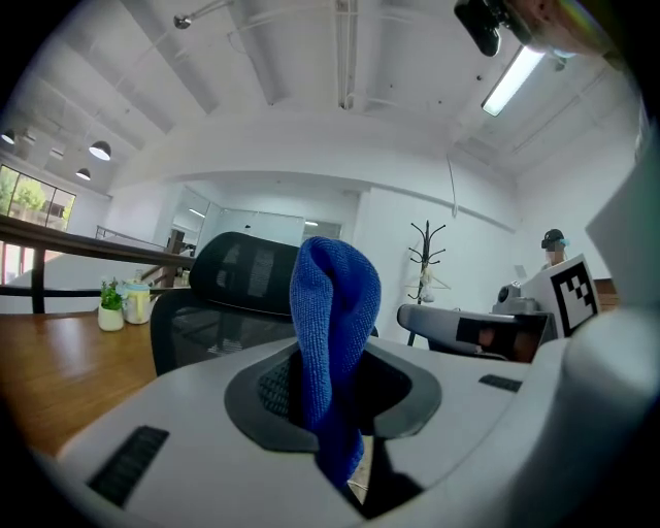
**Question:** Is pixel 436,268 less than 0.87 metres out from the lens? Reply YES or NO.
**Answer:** NO

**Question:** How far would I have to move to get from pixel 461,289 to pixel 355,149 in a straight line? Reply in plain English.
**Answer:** That's roughly 2.05 metres.

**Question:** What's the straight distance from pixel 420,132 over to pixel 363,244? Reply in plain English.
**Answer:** roughly 1.87 metres

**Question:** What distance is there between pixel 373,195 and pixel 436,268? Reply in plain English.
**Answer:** Best guess: 1.04 metres.

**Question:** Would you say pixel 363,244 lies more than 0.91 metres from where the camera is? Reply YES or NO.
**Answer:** YES

